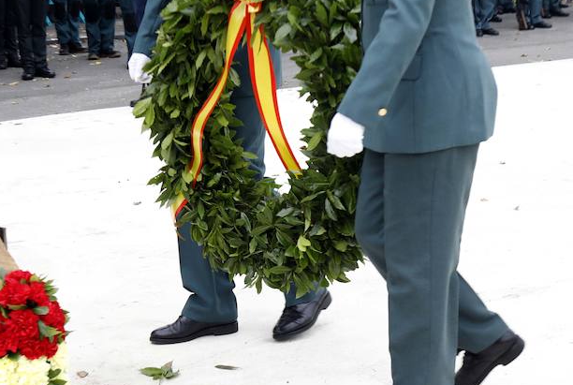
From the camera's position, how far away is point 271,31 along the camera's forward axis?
15.1 feet

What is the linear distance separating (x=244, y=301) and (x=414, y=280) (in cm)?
206

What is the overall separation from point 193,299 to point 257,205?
0.71 meters

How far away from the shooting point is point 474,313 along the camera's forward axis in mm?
4354

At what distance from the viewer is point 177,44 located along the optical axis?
485 cm

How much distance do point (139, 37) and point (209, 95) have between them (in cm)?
69

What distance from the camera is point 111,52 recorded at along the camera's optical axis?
15684 millimetres

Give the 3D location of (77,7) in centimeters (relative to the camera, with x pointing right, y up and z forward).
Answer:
(-267, 235, 1675)

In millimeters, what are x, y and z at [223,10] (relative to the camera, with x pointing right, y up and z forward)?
(-229, 658, 4760)

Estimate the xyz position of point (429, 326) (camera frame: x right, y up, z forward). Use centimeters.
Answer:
(43, -41, 403)

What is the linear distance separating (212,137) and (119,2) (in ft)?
38.7

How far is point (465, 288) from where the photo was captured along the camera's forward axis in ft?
14.5

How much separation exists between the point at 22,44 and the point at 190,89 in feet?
31.4

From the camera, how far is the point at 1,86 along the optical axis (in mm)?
13606

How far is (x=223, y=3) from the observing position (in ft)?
15.6

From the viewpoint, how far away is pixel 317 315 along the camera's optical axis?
5469 mm

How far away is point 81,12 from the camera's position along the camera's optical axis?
53.5 feet

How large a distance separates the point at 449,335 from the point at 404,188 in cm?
51
